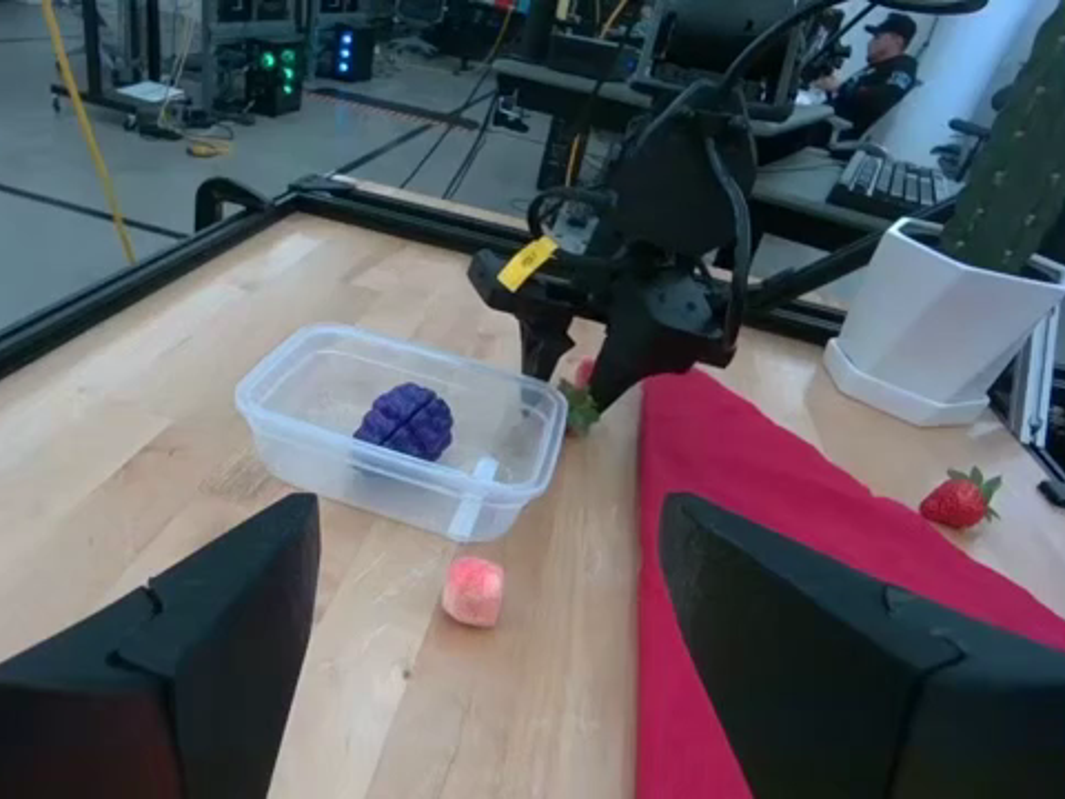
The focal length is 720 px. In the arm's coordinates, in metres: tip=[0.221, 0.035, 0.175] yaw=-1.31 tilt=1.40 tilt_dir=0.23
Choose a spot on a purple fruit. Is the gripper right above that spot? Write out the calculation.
Purple fruit: at (407, 418)
Where the gripper would land: below the picture
Offset right in the picture ≈ 0.001 m
Offset up in the picture ≈ 0.259 m
Picture right, in the arm's axes = (cos(yaw), sin(yaw)) = (cos(-1.31), sin(-1.31)) = (0.258, -0.966)
Picture up, in the arm's axes = (-sin(yaw), cos(yaw)) = (0.966, 0.258)
Move = offset right × picture right + offset up × picture up = 0.001 × (0.258, -0.966) + 0.259 × (0.966, 0.258) = (0.250, 0.066) m
Goal = tip + move = (0.221, 0.035) + (0.250, 0.066) = (0.471, 0.101) m
Distance to move = √(0.250² + 0.066²) = 0.259 m
Lined up (within 0.02 m)? 0.259 ≥ 0.02, so no
